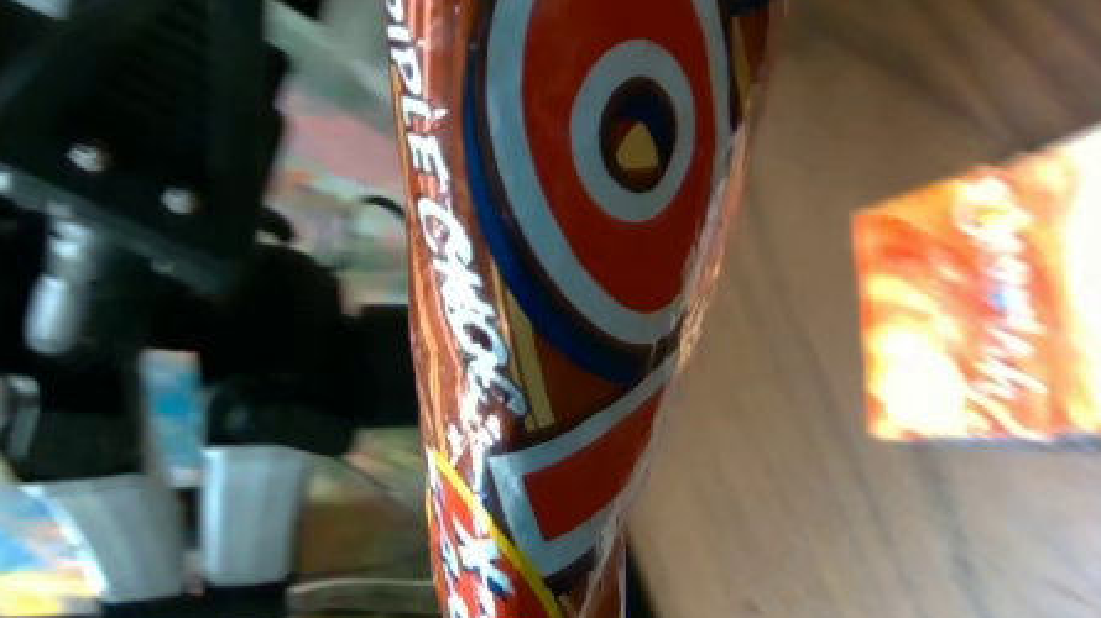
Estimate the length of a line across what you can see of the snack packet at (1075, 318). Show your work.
Actual size ≈ 5.0 cm
Endpoints: (1067, 139), (1081, 432)
Size in the image = √((1081 - 1067)² + (432 - 139)²) = 293 px
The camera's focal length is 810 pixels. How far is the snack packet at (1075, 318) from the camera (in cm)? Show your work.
Depth = focal length · actual size / size in the image = 810 · 5.0 / 293 = 13.8 cm
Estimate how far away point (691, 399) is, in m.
0.282
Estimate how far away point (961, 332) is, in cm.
15.4
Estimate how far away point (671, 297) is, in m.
0.061
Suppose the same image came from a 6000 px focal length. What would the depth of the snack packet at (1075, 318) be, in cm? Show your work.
Depth = focal length · actual size / size in the image = 6000 · 5.0 / 293 = 102.4 cm
